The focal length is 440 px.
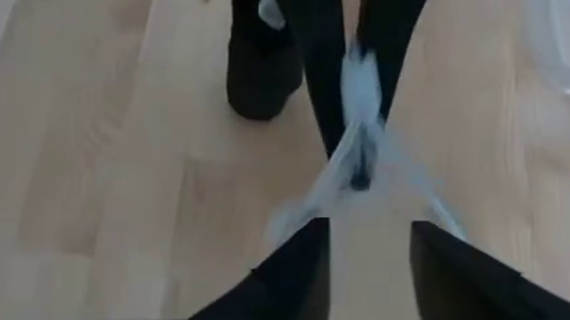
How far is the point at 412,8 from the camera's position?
0.352 feet

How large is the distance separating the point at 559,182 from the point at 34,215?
1.213 ft

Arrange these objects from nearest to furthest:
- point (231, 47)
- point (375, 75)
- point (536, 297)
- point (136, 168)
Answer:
1. point (536, 297)
2. point (375, 75)
3. point (231, 47)
4. point (136, 168)

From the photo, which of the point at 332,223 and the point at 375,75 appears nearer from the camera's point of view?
the point at 375,75

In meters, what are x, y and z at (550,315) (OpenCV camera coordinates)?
(0.037, 0.021, 0.058)

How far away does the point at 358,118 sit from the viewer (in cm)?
11.2

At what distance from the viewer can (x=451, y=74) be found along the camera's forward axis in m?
0.35

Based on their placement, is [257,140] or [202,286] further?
[257,140]

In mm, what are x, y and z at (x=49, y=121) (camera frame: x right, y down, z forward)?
(-147, -25, 292)

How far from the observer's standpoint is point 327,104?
0.12 meters

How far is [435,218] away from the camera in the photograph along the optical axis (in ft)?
1.01

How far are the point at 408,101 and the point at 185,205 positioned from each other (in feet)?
0.60

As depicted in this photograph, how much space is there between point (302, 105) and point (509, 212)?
0.569 feet

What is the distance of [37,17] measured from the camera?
317 millimetres

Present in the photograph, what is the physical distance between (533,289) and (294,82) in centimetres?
22.2

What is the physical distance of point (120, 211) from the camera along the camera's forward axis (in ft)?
0.91

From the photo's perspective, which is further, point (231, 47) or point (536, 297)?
point (231, 47)

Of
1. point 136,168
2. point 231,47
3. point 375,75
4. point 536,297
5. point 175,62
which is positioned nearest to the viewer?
point 536,297

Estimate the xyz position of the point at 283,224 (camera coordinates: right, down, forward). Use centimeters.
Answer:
(0.0, 4.2, 28.8)

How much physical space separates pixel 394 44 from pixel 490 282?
6.4 cm

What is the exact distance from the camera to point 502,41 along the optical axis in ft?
1.23

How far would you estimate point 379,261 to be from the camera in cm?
29.0
